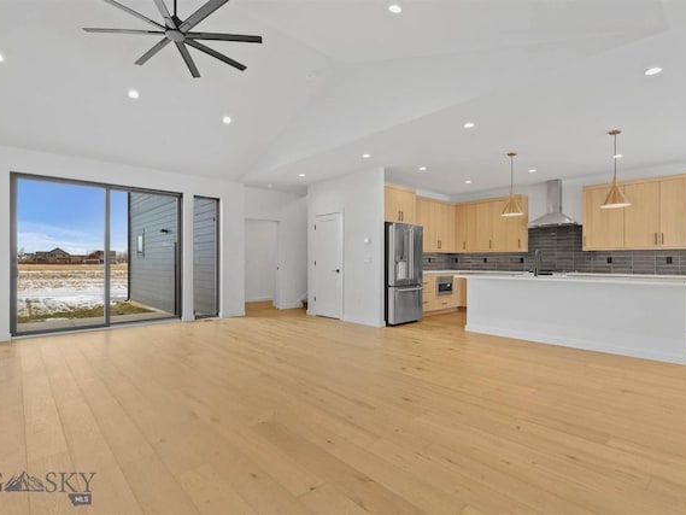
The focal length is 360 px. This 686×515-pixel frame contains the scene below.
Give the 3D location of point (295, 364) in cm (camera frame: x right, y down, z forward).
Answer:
(-51, 115, 389)

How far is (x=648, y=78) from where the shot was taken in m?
3.26

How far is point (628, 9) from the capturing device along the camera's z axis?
252cm

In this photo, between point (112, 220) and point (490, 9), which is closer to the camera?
point (490, 9)

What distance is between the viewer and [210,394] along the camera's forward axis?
3014 mm

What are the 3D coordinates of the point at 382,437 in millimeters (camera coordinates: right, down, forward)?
(251, 1148, 2321)

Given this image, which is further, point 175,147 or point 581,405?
point 175,147

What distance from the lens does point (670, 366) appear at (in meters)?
3.93

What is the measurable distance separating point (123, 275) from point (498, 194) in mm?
7831

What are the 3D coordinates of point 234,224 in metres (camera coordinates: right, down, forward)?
(-2.21, -0.66, 7.31)

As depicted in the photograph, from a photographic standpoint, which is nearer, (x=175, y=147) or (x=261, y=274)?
(x=175, y=147)

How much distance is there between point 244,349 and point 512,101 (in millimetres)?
4106

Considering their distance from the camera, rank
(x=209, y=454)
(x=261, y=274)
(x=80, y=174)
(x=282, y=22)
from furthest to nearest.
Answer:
(x=261, y=274), (x=80, y=174), (x=282, y=22), (x=209, y=454)

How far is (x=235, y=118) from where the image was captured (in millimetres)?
5561

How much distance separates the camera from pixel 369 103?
4.61 metres

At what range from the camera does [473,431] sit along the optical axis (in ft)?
7.95

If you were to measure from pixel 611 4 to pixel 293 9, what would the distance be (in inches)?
98.0

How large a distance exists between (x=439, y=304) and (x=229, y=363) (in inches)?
198

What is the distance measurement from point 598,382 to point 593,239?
414cm

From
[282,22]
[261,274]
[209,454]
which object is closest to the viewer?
[209,454]

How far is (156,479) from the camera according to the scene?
185cm

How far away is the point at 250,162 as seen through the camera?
6.77 m

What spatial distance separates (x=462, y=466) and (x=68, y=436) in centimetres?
244
